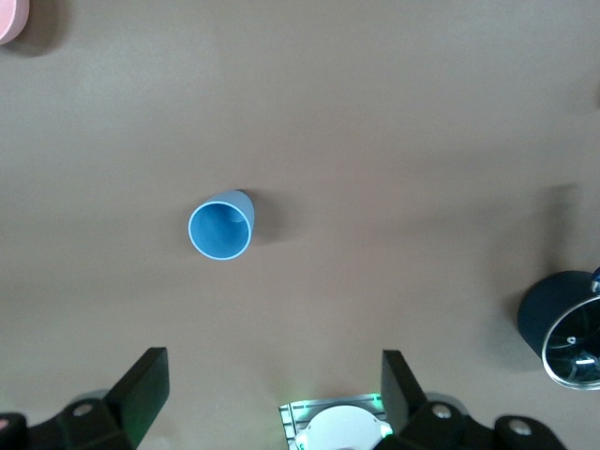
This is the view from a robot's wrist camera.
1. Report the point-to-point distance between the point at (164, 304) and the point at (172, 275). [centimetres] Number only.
5.8
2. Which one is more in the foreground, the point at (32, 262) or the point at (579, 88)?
point at (579, 88)
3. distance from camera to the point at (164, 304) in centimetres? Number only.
60.6
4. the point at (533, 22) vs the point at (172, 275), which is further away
point at (172, 275)
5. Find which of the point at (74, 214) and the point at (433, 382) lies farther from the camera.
point at (433, 382)
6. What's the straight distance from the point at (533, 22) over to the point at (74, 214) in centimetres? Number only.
69.8
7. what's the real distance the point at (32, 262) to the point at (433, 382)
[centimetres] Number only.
71.9
